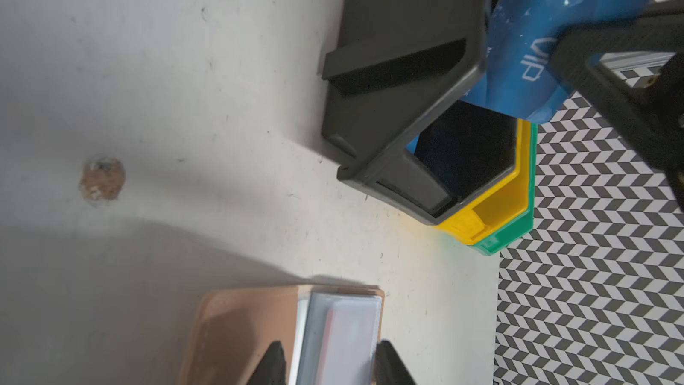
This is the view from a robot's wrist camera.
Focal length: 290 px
Align with the blue plastic VIP card at <575, 17>: left or right?
Answer: It's right for the blue plastic VIP card at <575, 17>.
Align with the black plastic bin at <407, 22>: left or right?
Answer: It's right for the black plastic bin at <407, 22>.
How far must the end effector move forward until its tips are level with the black plastic bin at <407, 22>?
Answer: About 0.089 meters, forward only.
